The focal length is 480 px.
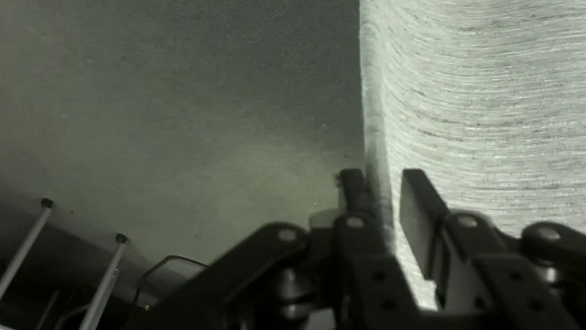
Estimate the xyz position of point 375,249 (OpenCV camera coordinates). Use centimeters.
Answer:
(1.9, 2.0, 11.4)

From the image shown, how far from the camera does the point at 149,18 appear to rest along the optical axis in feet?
5.595

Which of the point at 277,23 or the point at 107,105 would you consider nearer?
the point at 277,23

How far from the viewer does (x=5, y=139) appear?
2.492 m

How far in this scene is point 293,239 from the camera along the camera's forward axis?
0.120 metres

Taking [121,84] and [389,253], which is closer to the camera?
[389,253]

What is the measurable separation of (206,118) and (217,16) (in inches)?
21.86

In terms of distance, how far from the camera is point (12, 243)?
351.0 cm

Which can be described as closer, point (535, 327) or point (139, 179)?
point (535, 327)

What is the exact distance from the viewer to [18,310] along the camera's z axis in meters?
4.284

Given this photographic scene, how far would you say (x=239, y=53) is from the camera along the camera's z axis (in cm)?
176.1

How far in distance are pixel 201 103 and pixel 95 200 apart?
3.979 feet

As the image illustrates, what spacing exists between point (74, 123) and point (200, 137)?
0.623 meters

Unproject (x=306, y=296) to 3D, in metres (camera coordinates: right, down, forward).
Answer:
(0.003, 0.033, 0.124)

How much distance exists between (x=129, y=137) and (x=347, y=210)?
2.295m

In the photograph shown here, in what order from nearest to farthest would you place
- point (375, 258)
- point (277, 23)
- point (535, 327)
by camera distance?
point (535, 327), point (375, 258), point (277, 23)

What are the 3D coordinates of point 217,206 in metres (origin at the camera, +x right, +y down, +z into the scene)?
(-0.416, 0.226, 2.644)

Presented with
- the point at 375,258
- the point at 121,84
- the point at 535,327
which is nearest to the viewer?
the point at 535,327

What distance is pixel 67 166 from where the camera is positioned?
2593 mm

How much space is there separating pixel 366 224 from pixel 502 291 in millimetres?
41

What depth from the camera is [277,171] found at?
2297mm

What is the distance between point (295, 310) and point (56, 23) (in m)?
1.989

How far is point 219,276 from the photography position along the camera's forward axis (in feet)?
0.347
